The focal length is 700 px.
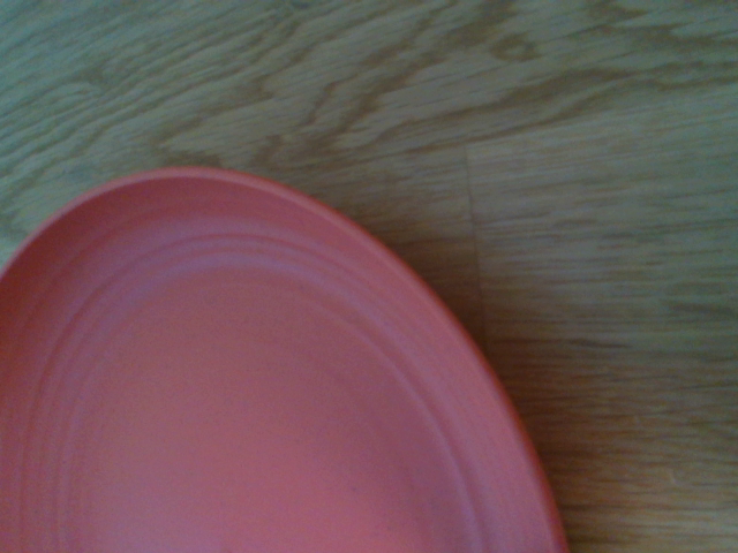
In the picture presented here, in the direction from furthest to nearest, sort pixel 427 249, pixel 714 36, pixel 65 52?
pixel 65 52 → pixel 427 249 → pixel 714 36

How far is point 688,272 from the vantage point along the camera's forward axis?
0.441ft

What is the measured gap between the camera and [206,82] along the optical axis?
193 millimetres

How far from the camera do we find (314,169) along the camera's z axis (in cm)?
17.6

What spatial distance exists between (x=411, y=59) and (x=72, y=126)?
0.386 feet

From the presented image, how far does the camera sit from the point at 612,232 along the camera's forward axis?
0.141m

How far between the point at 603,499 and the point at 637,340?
33mm

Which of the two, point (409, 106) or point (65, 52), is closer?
point (409, 106)

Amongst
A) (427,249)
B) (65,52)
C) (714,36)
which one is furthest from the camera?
(65,52)

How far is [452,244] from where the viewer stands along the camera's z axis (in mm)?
157

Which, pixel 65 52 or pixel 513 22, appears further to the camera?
pixel 65 52

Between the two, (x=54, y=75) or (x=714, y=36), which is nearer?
(x=714, y=36)

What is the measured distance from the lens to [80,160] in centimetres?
21.8

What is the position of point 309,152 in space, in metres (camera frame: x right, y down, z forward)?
(-0.015, -0.030, 0.176)

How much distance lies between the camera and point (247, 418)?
18.3 cm

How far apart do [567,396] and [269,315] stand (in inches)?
2.98

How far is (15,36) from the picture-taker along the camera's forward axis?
23.3 centimetres

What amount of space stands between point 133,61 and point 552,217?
0.133 metres

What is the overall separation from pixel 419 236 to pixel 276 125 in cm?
5.1

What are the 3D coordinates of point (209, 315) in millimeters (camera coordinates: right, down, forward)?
(-43, 12, 188)

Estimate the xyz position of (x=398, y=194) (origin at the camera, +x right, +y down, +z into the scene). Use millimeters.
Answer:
(6, -18, 164)

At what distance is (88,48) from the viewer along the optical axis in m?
0.216

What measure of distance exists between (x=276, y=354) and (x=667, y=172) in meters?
0.100
